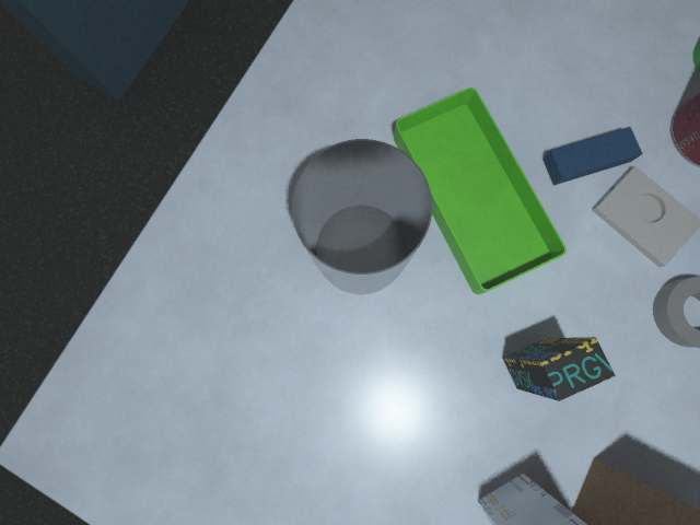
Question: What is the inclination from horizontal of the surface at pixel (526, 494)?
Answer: 90 degrees.

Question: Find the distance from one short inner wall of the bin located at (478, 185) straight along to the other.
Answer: 6.5 in.

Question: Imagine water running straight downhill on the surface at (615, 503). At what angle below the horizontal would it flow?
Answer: 90 degrees.

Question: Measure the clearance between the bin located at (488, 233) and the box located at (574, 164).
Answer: 1.3 in.

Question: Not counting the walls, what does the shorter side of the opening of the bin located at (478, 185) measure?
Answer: 3.0 in.

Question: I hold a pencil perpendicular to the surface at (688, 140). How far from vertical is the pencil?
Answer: 90 degrees.

